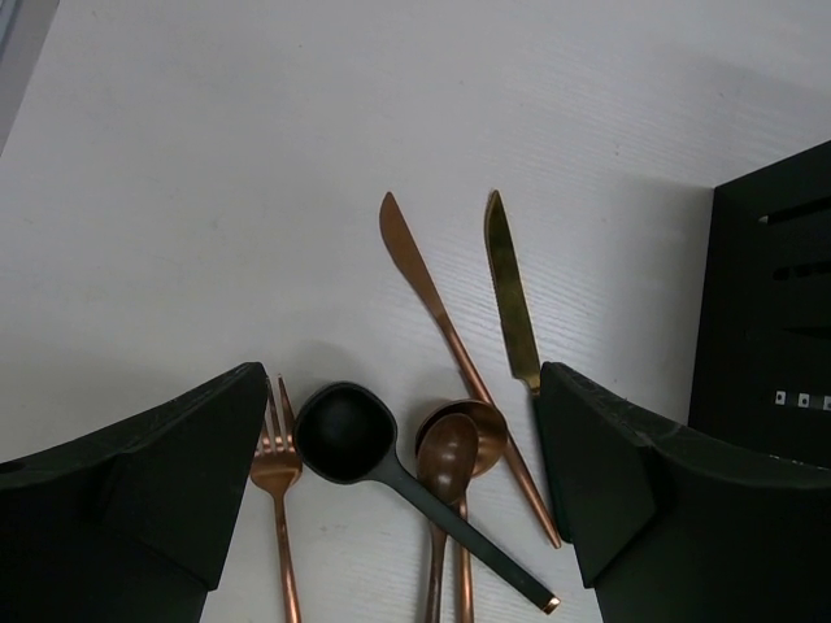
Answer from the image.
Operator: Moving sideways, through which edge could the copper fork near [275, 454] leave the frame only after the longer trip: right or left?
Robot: right
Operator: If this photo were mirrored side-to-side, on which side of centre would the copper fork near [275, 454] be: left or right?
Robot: right
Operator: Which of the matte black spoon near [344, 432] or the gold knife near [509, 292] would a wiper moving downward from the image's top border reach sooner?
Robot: the gold knife
